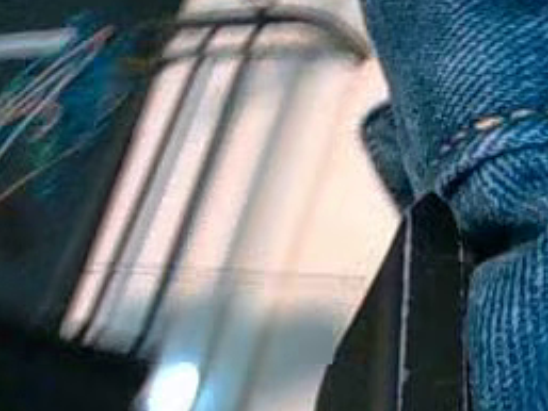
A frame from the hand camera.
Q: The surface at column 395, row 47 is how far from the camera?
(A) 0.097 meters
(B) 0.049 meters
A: (A) 0.097 meters
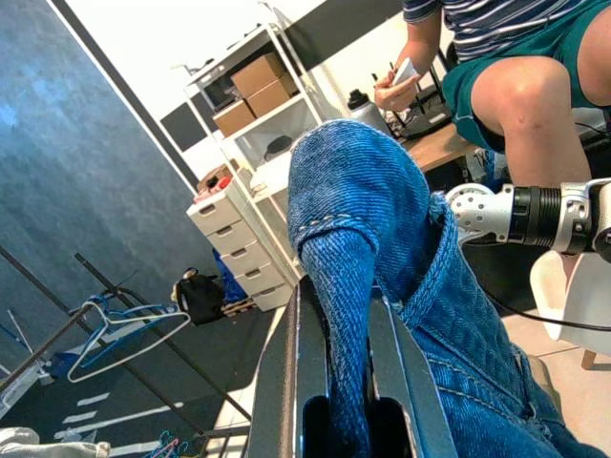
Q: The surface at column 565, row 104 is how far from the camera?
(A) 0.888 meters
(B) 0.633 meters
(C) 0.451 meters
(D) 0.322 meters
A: (B) 0.633 meters
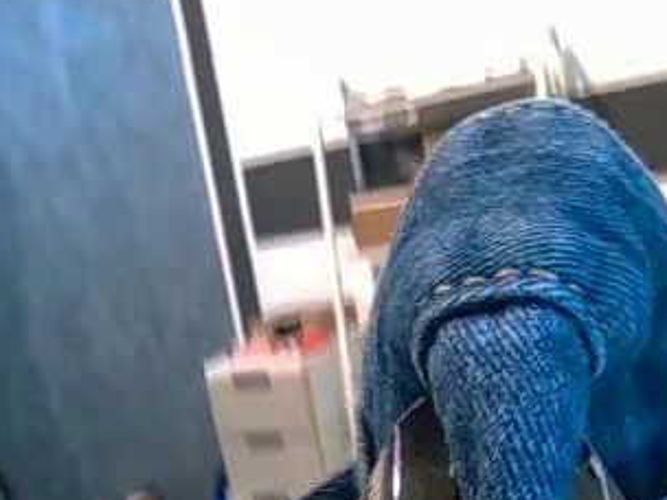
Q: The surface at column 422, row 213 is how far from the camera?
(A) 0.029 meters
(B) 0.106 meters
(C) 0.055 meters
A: (B) 0.106 meters
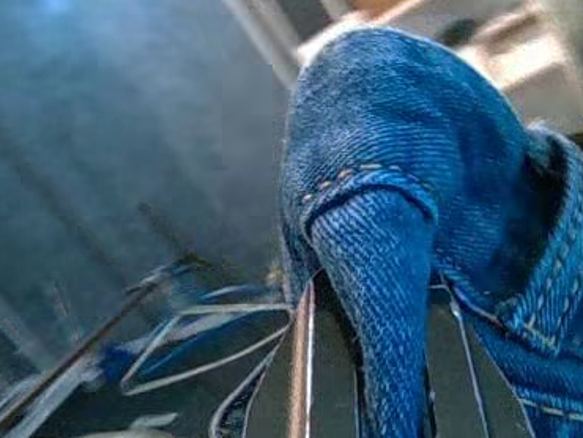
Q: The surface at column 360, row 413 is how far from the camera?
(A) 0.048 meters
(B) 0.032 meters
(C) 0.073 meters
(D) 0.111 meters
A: (C) 0.073 meters
